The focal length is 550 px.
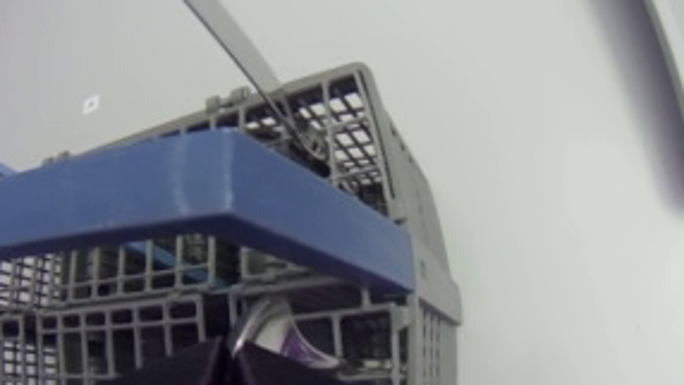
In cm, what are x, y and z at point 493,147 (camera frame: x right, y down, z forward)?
(8.3, -2.5, 28.9)

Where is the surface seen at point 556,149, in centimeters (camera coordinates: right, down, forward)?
(11.5, -2.3, 27.5)

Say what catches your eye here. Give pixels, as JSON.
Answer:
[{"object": "blue handle", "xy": [173, 190]}]

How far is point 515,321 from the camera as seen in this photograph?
10.10 inches

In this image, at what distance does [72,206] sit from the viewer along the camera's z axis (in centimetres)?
9.2

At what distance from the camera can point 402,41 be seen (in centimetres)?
33.0

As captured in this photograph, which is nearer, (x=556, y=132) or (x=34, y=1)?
(x=556, y=132)

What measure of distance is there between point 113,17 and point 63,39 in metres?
0.072

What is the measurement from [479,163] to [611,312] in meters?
0.105

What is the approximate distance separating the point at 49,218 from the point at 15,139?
0.452 m

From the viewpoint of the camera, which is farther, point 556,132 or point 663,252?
point 556,132

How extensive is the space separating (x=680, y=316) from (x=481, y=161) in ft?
0.444

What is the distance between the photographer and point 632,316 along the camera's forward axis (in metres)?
0.235

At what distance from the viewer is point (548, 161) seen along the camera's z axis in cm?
27.5

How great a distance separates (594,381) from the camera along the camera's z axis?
233 millimetres

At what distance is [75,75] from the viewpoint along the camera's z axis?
450 millimetres

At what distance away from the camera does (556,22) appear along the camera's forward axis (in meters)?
0.296

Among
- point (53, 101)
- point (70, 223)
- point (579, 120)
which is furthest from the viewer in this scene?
point (53, 101)
